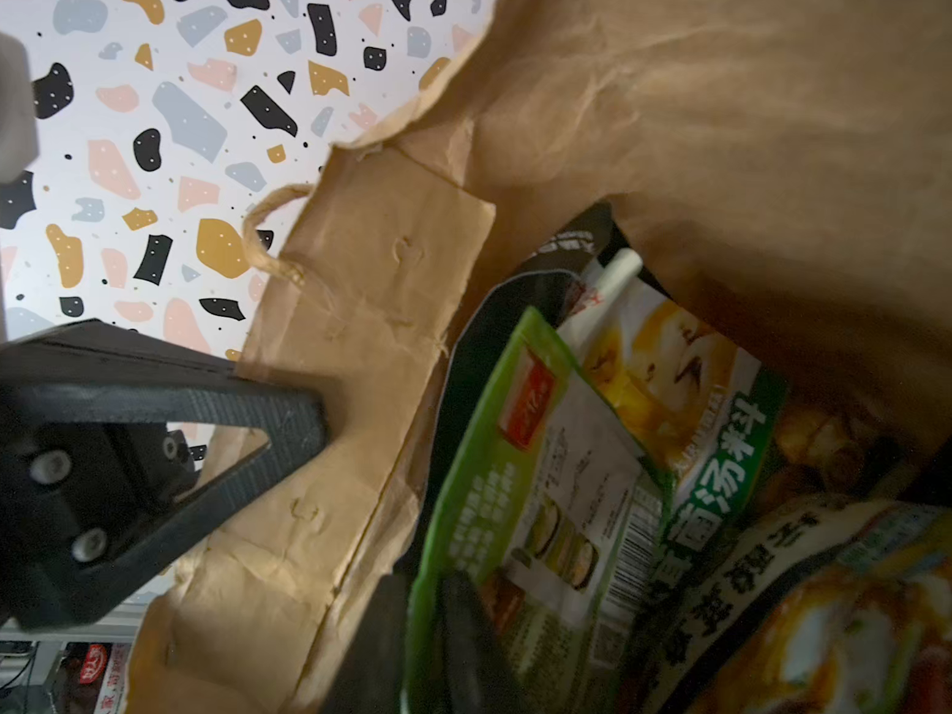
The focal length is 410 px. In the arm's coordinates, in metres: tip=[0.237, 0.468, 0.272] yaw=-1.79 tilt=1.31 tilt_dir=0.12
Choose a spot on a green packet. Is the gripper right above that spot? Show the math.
Green packet: at (532, 502)
Spot straight below the gripper: (530, 614)
Error right in the image ~ 0.017 m
Error up in the image ~ 0.021 m
Image right, in the arm's axes = (cos(yaw), sin(yaw)) = (cos(-1.79), sin(-1.79)) = (-0.217, -0.976)
Image up, in the arm's axes = (-sin(yaw), cos(yaw)) = (0.976, -0.217)
Move = error right * image right + error up * image up = 0.017 * (-0.217, -0.976) + 0.021 * (0.976, -0.217) = (0.017, -0.021) m
Target = tip + move = (0.237, 0.468) + (0.017, -0.021) = (0.254, 0.447) m
Length of the move = sqrt(0.017**2 + (-0.021)**2) = 0.027 m
Lined up (within 0.02 m)? 0.027 >= 0.02, so no
